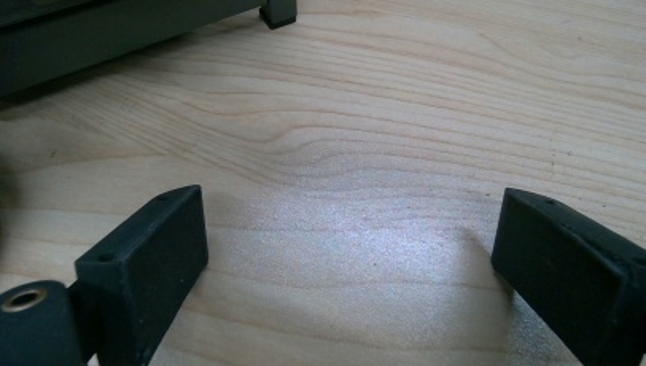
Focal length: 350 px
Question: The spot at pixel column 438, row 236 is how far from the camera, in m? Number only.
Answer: 0.074

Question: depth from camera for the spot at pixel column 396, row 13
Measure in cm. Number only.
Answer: 10.9

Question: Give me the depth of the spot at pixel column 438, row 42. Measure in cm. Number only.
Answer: 10.3

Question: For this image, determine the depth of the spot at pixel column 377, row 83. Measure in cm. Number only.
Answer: 9.4

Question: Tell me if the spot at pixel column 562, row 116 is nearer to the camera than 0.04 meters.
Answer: no

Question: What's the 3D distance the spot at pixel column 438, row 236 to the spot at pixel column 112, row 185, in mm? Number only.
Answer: 73

